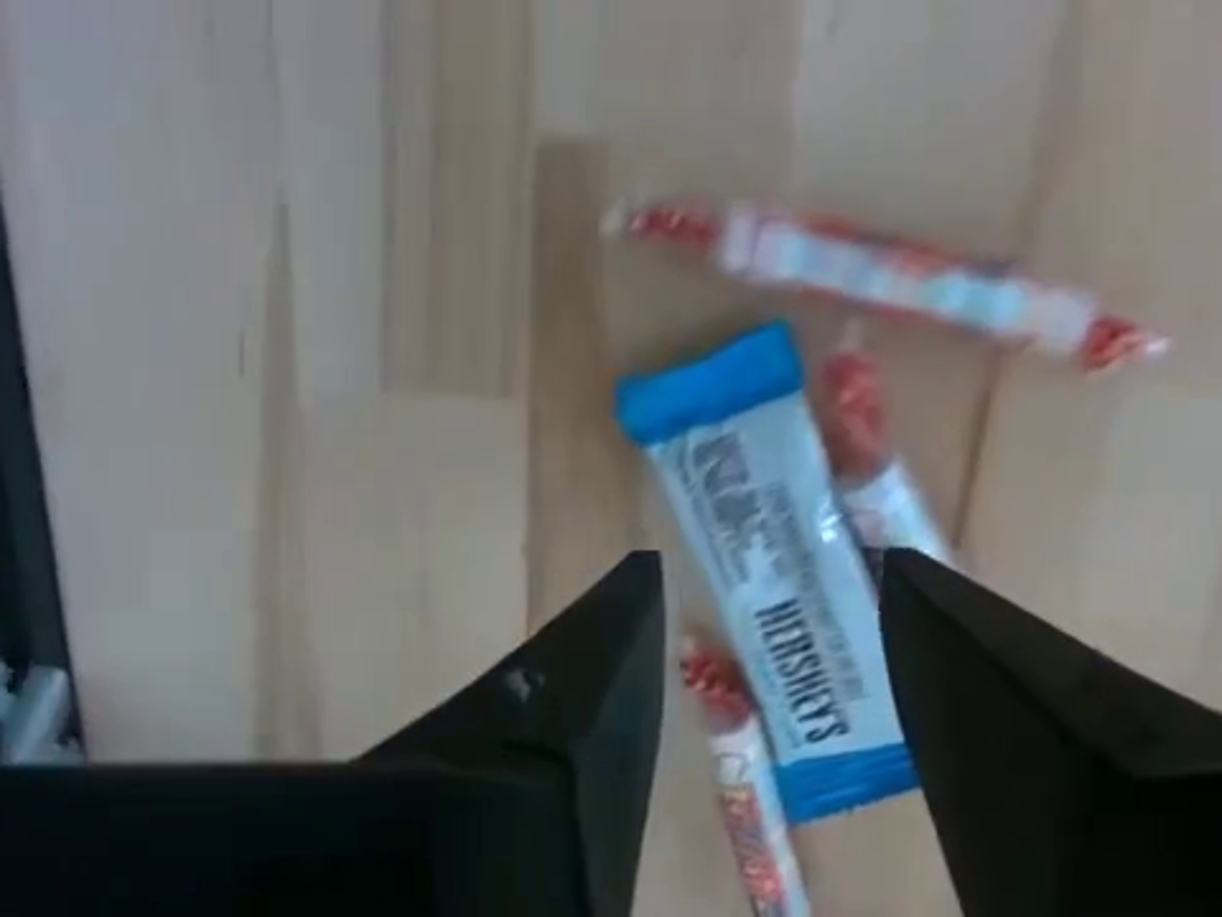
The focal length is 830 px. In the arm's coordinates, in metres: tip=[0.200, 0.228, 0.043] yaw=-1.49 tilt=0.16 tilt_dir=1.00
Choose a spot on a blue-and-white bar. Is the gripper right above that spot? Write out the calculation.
Blue-and-white bar: pixel (777, 607)
Where the gripper would land: (801, 502)
Error right in the picture ≈ -0.004 m
Error up in the picture ≈ -0.021 m
Picture right, in the arm's axes = (cos(yaw), sin(yaw)) = (cos(-1.49), sin(-1.49)) = (0.081, -0.997)
Picture up, in the arm's axes = (-sin(yaw), cos(yaw)) = (0.997, 0.081)
Move = error right * picture right + error up * picture up = -0.004 * (0.081, -0.997) + (-0.021) * (0.997, 0.081) = (-0.021, 0.002) m
New position = tip + move = (0.200, 0.228) + (-0.021, 0.002) = (0.179, 0.230) m
Distance to move = sqrt((-0.021)^2 + 0.002^2) = 0.021 m
Lined up (within 0.02 m)? 0.021 >= 0.02, so no
